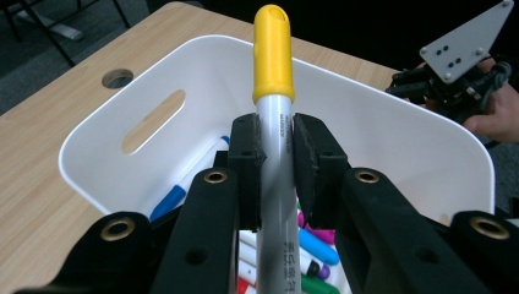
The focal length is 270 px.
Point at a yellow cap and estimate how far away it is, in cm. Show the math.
Pixel: (273, 47)
Endpoints: (253, 54), (290, 52)
Size in the image = √((290 − 253)² + (54 − 52)²) = 37 px
Real size ≈ 1.8 cm
Distance from the camera = focal length × real size / size in the image = 270 × 1.8 / 37 = 13.1 cm
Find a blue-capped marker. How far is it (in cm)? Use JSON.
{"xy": [317, 248], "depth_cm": 25.9}
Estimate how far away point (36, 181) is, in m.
0.318
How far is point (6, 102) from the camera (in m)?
1.292
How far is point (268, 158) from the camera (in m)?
0.105
